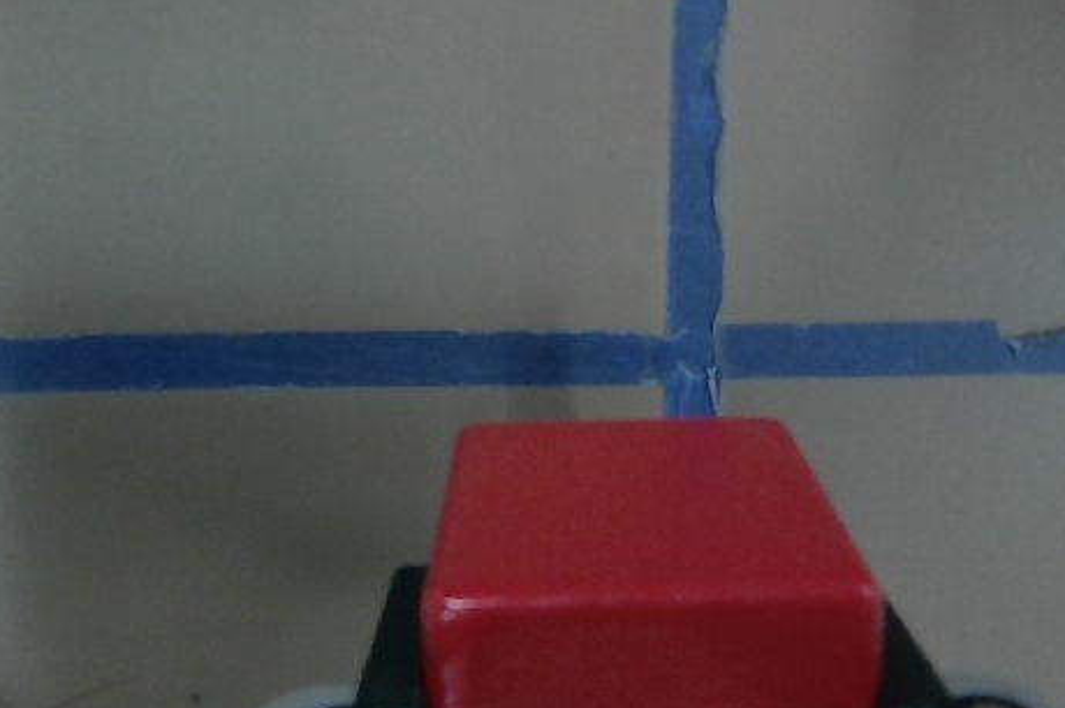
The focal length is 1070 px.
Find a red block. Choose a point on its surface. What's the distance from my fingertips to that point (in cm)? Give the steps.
Where the fingertips would meet: at (626, 622), depth: about 16.0 cm
Red block: at (654, 598), depth: about 11.8 cm
Ahead = object depth - fingertip depth = 11.8 - 16.0 = -4.2 cm
Right of the fingertips: about 0.0 cm
Down from the fingertips: about -1.8 cm
Total distance = sqrt(ahead^2 + right^2 + down^2) = sqrt((-4.2)^2 + 0.0^2 + (-1.8)^2) = 4.6 cm
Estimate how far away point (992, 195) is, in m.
0.19
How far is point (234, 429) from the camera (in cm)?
18.7
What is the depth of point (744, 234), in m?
0.19
